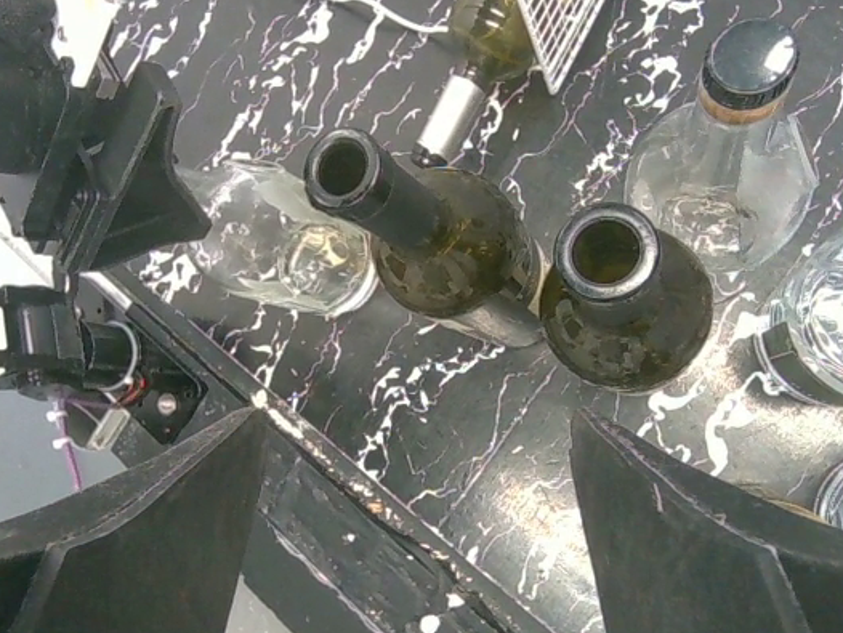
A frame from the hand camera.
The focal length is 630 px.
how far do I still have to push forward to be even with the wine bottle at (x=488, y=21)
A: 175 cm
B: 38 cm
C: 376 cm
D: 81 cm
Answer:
B
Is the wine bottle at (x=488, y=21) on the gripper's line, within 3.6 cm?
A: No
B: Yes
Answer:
A
